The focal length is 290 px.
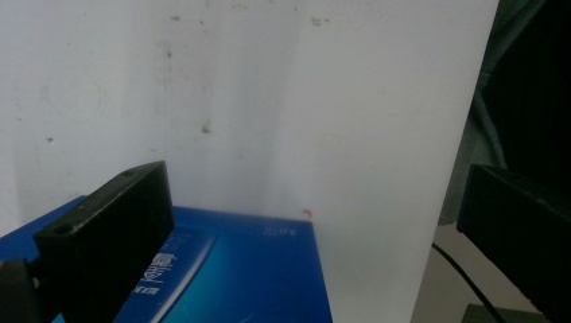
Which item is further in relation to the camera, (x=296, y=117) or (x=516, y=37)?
(x=516, y=37)

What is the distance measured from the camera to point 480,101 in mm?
387

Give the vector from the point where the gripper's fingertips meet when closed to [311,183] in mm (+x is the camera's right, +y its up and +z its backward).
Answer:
(18, -15, -193)

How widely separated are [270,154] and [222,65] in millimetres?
96

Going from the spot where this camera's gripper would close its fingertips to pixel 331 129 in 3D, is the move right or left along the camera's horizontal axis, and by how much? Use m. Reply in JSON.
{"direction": "right", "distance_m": 0.036}

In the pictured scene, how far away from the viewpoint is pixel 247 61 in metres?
0.272

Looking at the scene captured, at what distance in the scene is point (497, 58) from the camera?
1.219ft

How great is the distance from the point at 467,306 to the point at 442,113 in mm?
1263

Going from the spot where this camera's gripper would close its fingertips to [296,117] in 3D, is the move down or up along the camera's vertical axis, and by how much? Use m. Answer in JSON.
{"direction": "up", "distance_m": 0.051}

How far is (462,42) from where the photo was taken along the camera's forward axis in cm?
27.1

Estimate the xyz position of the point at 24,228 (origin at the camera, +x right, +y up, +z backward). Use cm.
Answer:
(-21.1, -5.4, -23.4)

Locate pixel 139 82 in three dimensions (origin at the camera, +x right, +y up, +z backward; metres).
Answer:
(-0.139, 0.075, -0.275)

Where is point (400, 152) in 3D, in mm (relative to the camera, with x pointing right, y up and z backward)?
(118, 9, -300)

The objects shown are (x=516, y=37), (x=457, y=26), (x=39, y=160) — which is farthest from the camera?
(x=516, y=37)

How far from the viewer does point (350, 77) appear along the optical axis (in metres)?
0.278

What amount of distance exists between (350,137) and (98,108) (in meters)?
0.248

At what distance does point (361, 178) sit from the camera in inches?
12.05

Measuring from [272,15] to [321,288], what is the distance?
0.764 ft

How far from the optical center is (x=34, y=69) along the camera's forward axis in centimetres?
27.0

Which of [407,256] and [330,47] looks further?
[407,256]

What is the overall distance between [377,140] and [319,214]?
3.89 inches

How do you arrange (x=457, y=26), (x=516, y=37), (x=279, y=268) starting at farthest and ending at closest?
(x=516, y=37)
(x=457, y=26)
(x=279, y=268)

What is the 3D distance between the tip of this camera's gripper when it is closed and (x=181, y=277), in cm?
14.2

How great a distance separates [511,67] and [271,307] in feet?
1.310

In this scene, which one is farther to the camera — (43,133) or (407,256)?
(407,256)

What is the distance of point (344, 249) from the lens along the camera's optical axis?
328 mm

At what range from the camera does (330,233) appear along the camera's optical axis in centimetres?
32.2
